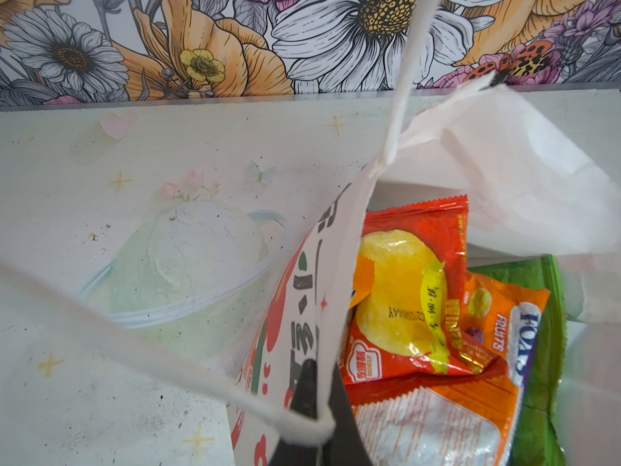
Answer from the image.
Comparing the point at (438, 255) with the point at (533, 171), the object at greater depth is the point at (438, 255).
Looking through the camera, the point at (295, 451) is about 6.2 cm away.
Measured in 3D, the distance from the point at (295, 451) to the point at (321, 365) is 2.7 cm.
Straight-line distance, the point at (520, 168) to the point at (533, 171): 0.5 cm.
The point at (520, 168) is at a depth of 11.5 cm.
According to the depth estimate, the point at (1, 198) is 37.3 cm from the camera.
